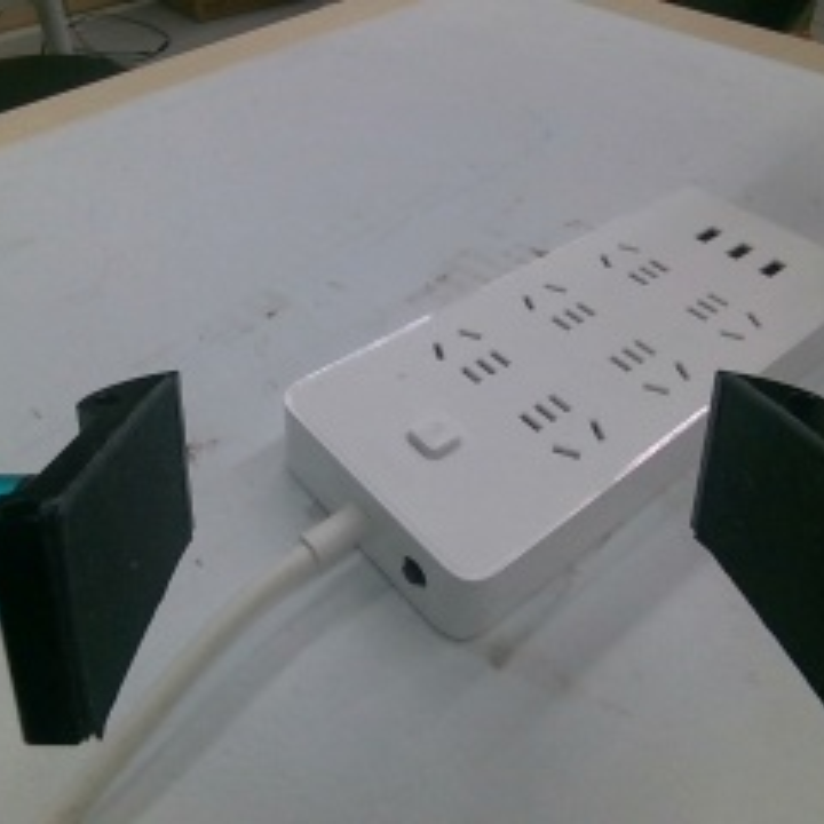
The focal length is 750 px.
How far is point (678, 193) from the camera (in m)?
0.313
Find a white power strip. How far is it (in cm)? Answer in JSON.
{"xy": [502, 427], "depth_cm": 21.8}
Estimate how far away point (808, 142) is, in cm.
41.8
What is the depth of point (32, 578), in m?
0.071
